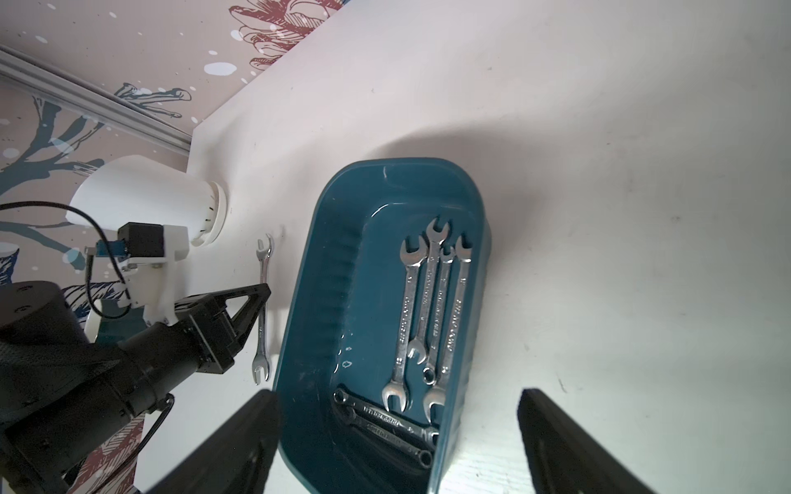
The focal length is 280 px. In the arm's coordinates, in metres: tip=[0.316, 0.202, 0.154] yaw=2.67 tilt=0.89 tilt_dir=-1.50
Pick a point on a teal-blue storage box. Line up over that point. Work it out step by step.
Teal-blue storage box: pixel (333, 278)
Going straight down, the gripper lands at: (497, 362)
Gap right in the picture ≈ -0.152 m
Gap up in the picture ≈ 0.069 m
Picture right, in the arm's axes = (cos(yaw), sin(yaw)) = (cos(2.67), sin(2.67)) = (-0.891, 0.454)
Picture up, in the arm's axes = (-sin(yaw), cos(yaw)) = (-0.454, -0.891)
Move = gap right × picture right + gap up × picture up = -0.152 × (-0.891, 0.454) + 0.069 × (-0.454, -0.891) = (0.104, -0.130) m
Target = tip + move = (0.316, 0.202) + (0.104, -0.130) = (0.420, 0.072) m
Distance to move = √(0.104² + (-0.130)²) = 0.166 m
Lined up before the move (within 0.02 m)? 0.166 ≥ 0.02, so no
